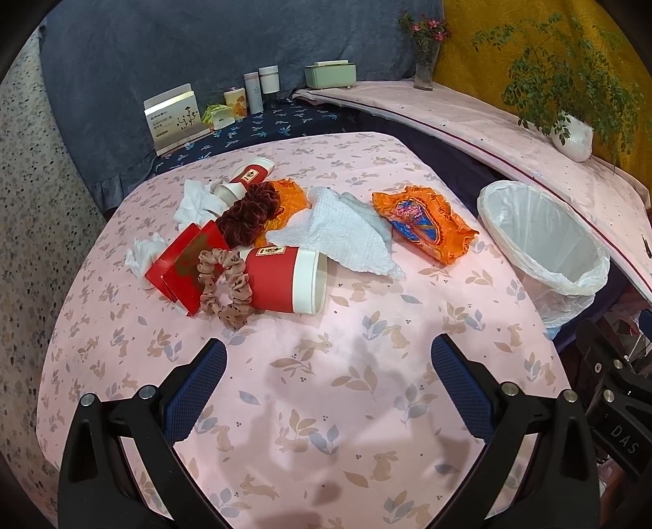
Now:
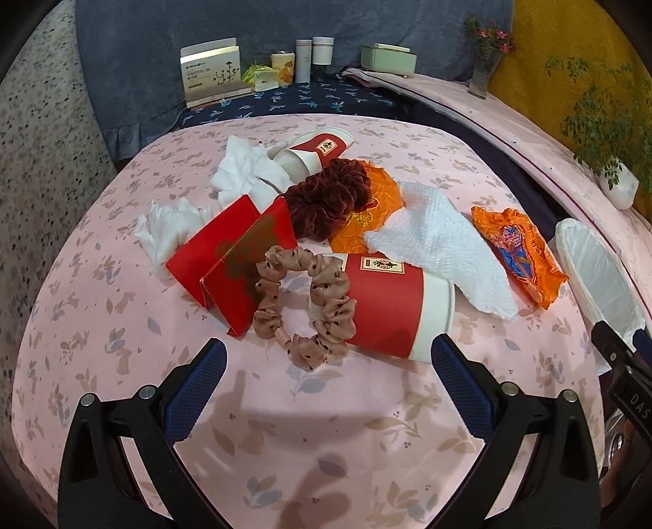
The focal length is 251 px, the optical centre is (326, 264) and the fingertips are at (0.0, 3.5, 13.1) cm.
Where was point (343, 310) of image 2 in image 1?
[239, 281]
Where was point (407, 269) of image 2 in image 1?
[286, 250]
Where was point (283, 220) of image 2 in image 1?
[214, 235]
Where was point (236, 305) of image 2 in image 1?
[189, 295]
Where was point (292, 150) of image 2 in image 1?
[226, 184]
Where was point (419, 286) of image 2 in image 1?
[292, 259]
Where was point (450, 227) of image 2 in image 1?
[333, 214]
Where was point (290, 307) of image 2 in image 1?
[225, 292]
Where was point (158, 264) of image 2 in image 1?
[141, 279]
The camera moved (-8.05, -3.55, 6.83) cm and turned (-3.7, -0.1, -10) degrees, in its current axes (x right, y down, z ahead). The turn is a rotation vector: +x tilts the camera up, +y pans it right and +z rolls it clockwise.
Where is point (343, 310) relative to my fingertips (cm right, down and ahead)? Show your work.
Same point in image 1: (239, 281)
Lens distortion: small
Corrected for the turn = (239, 281) rotated by (3.7, 0.1, 10) degrees = (239, 250)
Disparity in x = 239 - 343 = -104 px
Pixels from centre = 239 - 326 = -87 px
Depth = (focal length * move right - pixels from centre * move ahead) / disparity = (251 * (-8.05) - (-87) * 6.83) / (-104) = (-2020.55 - (-594.21)) / (-104) = -1426.34 / (-104) = 13.7 cm
Right of the camera = (x - centre x) * depth / focal length = (343 - 326) * 13.7 / 251 = 0.9 cm
Down from the camera = (y - centre y) * depth / focal length = (310 - 264) * 13.7 / 251 = 2.5 cm
Offset = (right, down, depth) - fingertips = (0.9, 2.5, 13.7) - (0.0, 3.5, 13.1) = (0.9, -1.0, 0.6) cm
Would closing now pinch that exact spot? maybe
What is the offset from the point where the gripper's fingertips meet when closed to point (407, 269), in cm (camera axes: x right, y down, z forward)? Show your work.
Same point in image 1: (286, 250)
Lens distortion: small
Corrected for the turn = (286, 250) rotated by (3.7, 0.1, 10) degrees = (291, 227)
Disparity in x = 291 - 407 = -116 px
Pixels from centre = 291 - 326 = -35 px
Depth = (focal length * move right - pixels from centre * move ahead) / disparity = (251 * (-8.05) - (-35) * 6.83) / (-116) = (-2020.55 - (-239.05)) / (-116) = -1781.5 / (-116) = 15.4 cm
Right of the camera ~ 5.1 cm
Down from the camera ~ 0.3 cm
Offset = (right, down, depth) - fingertips = (5.1, 0.3, 15.4) - (0.0, 3.5, 13.1) = (5.1, -3.2, 2.3) cm
Would closing now pinch that exact spot? no
